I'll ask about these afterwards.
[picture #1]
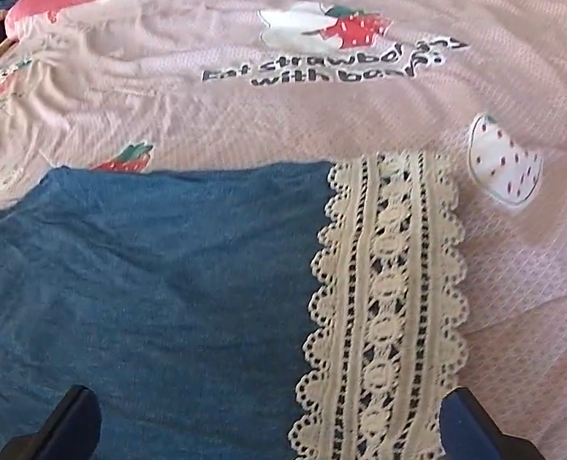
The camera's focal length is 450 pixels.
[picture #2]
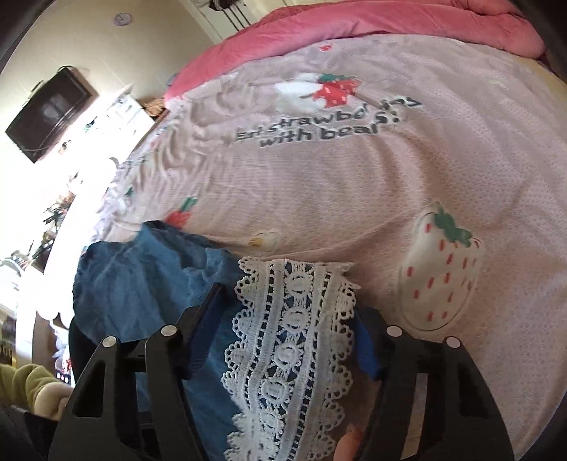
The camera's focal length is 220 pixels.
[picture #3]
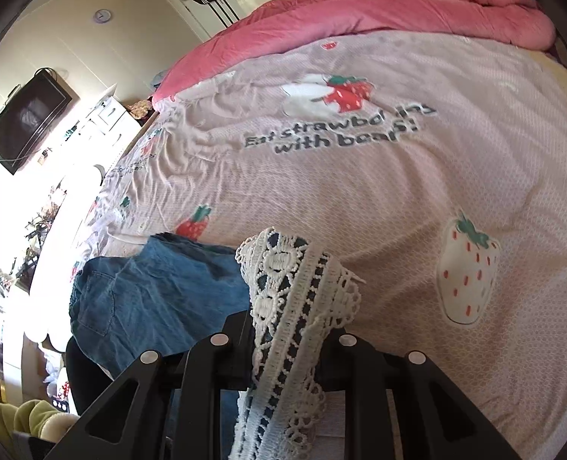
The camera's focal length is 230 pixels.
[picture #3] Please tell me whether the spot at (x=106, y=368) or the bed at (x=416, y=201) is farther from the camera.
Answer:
spot at (x=106, y=368)
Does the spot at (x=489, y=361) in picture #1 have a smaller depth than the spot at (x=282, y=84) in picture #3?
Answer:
yes
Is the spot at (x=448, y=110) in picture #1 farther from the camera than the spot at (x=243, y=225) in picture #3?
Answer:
yes
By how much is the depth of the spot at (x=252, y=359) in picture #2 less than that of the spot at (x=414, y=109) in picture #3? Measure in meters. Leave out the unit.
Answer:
0.105
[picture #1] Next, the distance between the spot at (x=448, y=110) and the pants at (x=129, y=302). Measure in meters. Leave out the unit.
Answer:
0.243
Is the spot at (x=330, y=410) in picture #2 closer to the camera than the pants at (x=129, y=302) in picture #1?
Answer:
yes
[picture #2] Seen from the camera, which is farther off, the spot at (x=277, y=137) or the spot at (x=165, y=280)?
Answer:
spot at (x=277, y=137)
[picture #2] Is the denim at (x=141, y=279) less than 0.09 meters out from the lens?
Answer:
no
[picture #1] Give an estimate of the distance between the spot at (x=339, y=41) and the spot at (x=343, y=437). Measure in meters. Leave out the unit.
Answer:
0.371
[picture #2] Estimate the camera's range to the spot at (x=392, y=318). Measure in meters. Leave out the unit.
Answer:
0.096
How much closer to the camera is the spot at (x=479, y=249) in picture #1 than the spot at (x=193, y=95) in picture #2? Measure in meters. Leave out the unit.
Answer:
0.402
